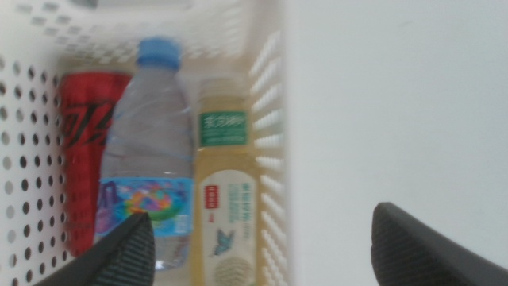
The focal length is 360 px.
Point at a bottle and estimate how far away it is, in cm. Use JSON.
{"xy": [147, 157], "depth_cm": 22.5}
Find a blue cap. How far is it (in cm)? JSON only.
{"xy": [159, 54], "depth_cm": 25.1}
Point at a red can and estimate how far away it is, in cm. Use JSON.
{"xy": [90, 88], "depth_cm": 27.0}
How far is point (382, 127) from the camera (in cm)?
33.7
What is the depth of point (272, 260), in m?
0.30
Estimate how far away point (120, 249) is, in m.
0.09
